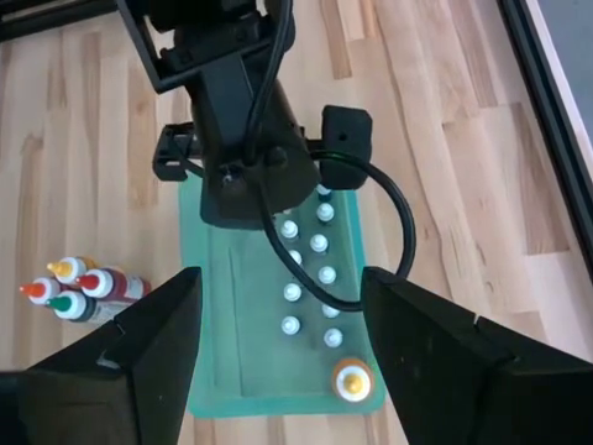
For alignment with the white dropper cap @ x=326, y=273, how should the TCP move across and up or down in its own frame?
Right 6.4cm and down 13.6cm
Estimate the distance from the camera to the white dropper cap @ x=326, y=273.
40.2cm
